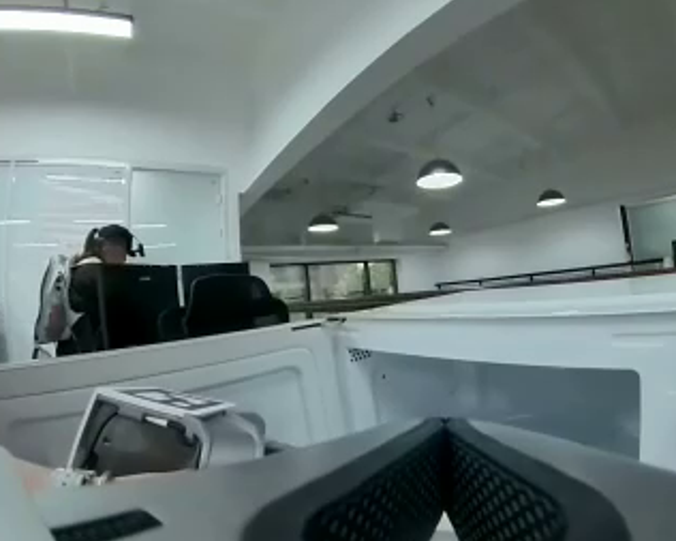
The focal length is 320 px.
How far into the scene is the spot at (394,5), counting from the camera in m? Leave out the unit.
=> 1.37
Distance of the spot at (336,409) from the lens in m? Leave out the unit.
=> 0.34
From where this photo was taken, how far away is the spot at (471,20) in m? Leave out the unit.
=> 1.10
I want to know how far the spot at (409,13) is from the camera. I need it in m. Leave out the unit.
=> 1.26
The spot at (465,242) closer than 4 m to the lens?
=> No.
